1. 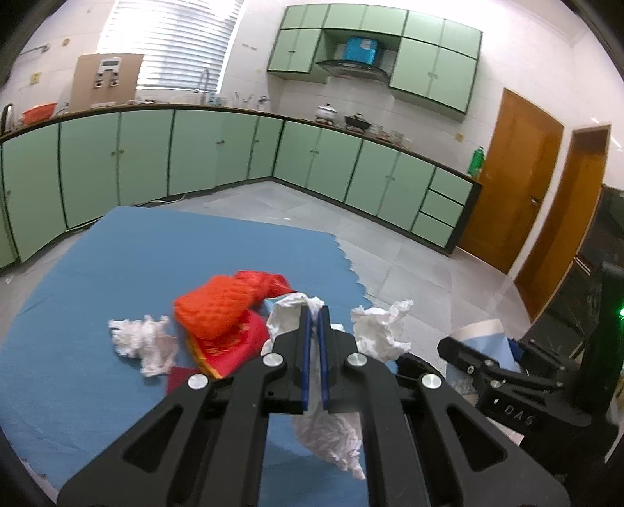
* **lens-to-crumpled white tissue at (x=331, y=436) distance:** 4.1 inches
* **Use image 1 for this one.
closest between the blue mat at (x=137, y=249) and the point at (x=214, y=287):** the point at (x=214, y=287)
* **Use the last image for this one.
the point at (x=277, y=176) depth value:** 102.6 inches
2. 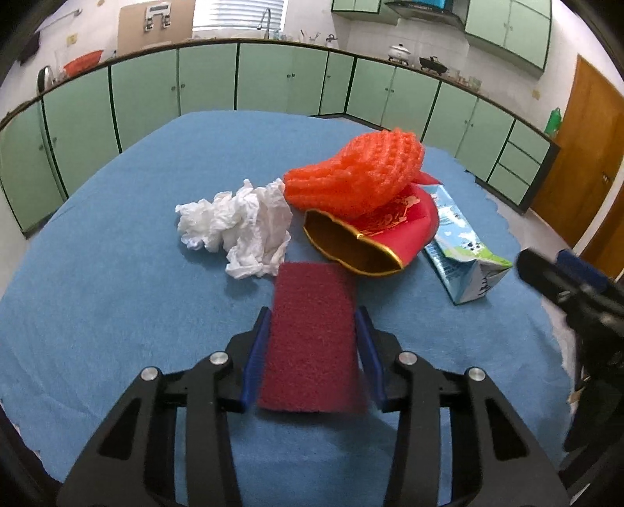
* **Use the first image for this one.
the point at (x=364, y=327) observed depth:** 4.6 inches
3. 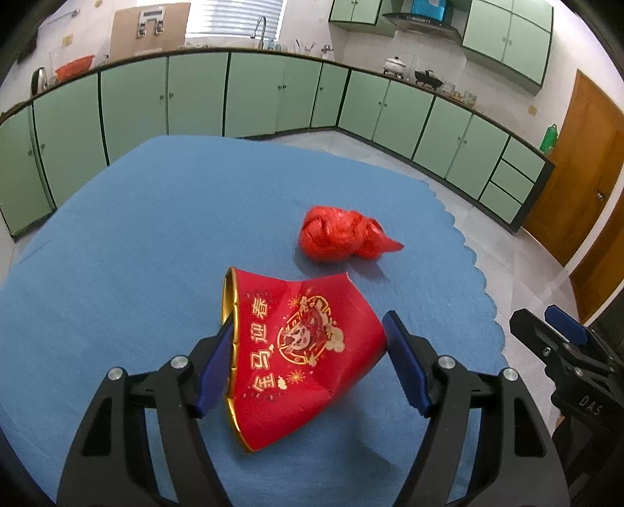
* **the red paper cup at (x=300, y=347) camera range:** 3.7 inches
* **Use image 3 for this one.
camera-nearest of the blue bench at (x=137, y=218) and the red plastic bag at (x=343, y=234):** the red plastic bag
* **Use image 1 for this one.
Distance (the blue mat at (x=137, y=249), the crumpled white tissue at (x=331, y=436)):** 15.9 inches
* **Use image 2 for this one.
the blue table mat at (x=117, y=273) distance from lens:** 5.1 inches
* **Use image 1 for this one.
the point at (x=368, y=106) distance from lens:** 90.8 inches
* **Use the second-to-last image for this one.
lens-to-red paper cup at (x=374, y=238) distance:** 4.7 inches
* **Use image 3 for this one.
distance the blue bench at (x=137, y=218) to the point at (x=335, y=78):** 93.6 inches
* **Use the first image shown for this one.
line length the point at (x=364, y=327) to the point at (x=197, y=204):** 74.7 inches
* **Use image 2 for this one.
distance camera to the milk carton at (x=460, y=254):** 6.6 inches
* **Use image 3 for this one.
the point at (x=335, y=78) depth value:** 72.6 inches
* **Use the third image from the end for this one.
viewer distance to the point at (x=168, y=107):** 46.1 inches
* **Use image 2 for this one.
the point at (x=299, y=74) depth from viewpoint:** 61.3 inches
